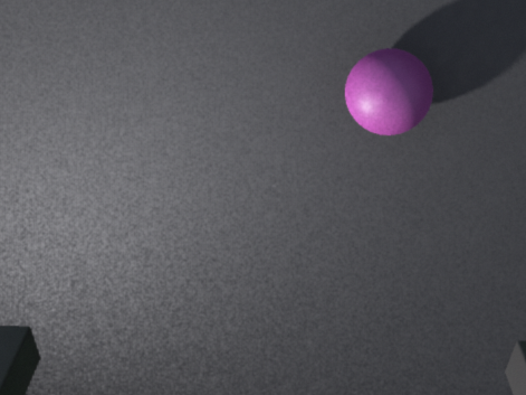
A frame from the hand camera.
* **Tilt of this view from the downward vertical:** 26°
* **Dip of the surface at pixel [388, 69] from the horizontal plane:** 40°
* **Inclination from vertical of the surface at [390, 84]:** 69°
